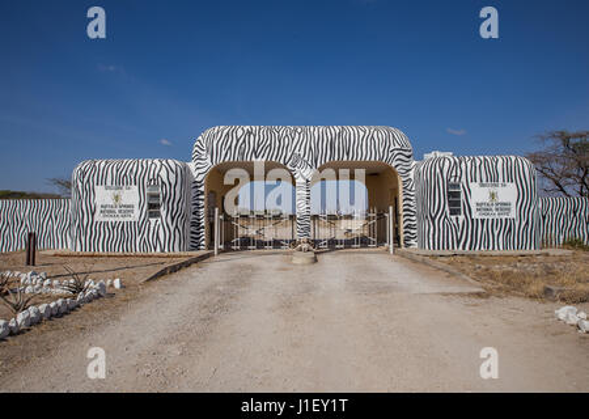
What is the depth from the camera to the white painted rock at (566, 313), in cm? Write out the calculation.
Edges: (554, 311), (577, 311)
Real size across the line of sight ≈ 34.8 cm
Apparent size = 577 − 554 = 23 px
Focal length ≈ 310 px
Depth = focal length × real size / apparent size = 310 × 34.8 / 23 = 469.0 cm
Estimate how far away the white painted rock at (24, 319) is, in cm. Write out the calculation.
Edges: (24, 310), (24, 328)
Real size across the line of sight ≈ 24.8 cm
Apparent size = 328 − 310 = 18 px
Depth = focal length × real size / apparent size = 310 × 24.8 / 18 = 427.1 cm
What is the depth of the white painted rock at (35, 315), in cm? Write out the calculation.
Edges: (33, 306), (37, 323)
Real size across the line of sight ≈ 26.4 cm
Apparent size = √((37 − 33)² + (323 − 306)²) = 17 px
Depth = focal length × real size / apparent size = 310 × 26.4 / 17 = 481.4 cm
